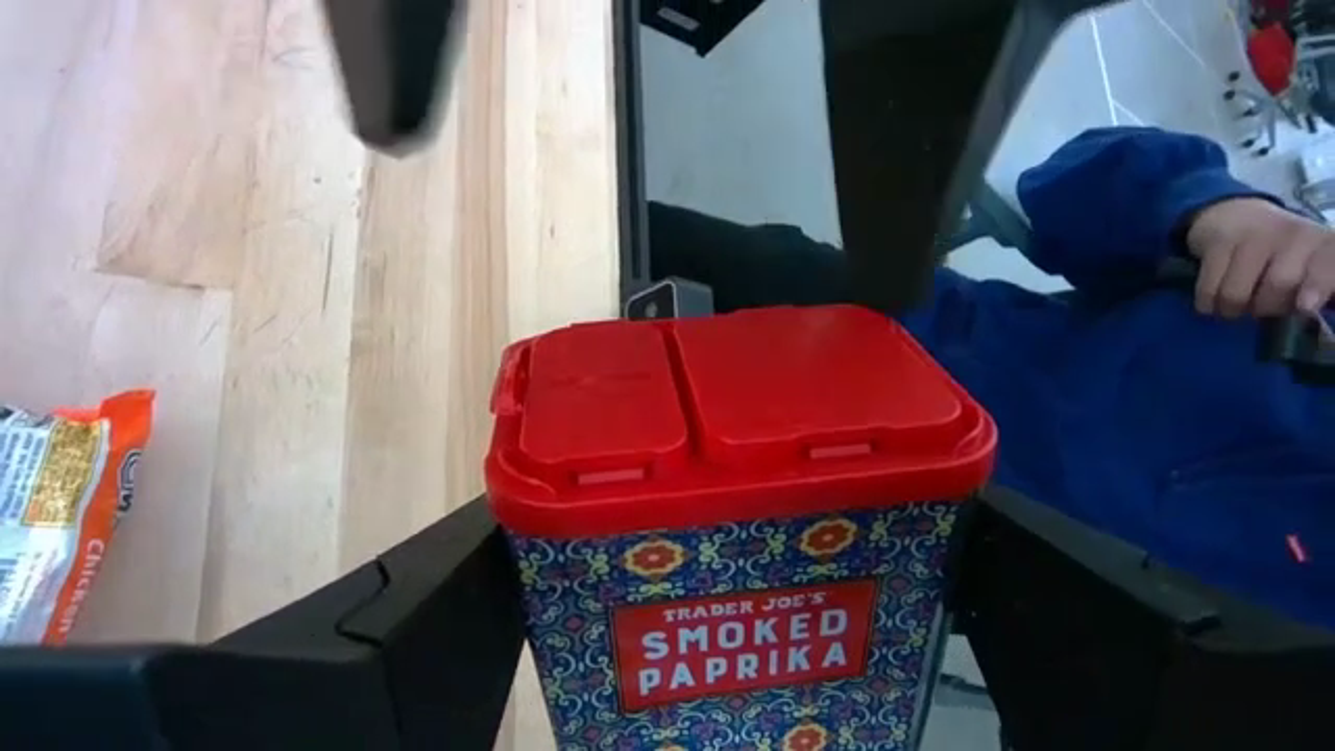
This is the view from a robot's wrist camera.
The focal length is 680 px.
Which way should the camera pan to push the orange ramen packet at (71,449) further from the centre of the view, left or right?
right

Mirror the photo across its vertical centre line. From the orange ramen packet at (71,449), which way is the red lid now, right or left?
left

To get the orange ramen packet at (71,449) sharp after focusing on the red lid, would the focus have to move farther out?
yes

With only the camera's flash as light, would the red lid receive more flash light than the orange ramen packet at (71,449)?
yes

